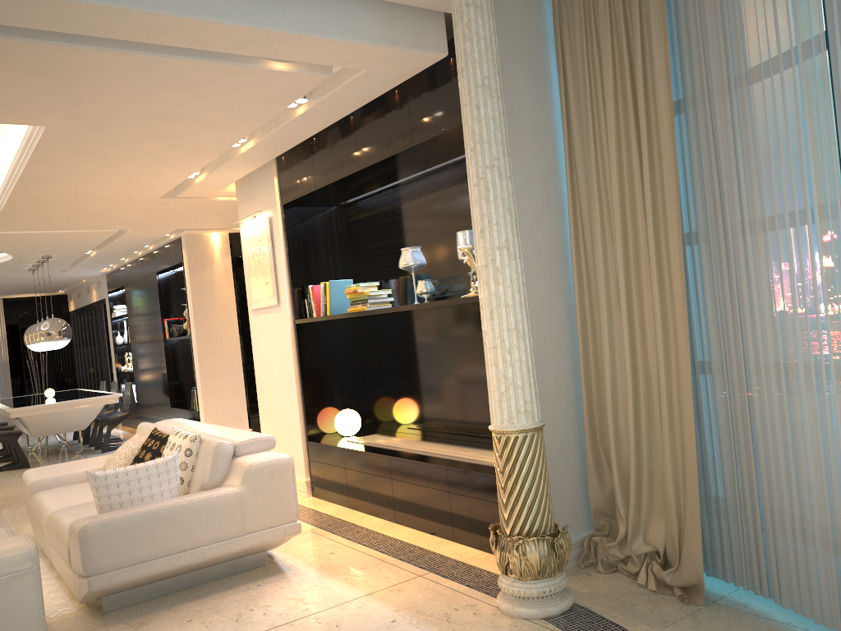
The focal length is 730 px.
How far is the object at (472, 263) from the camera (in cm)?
408.6
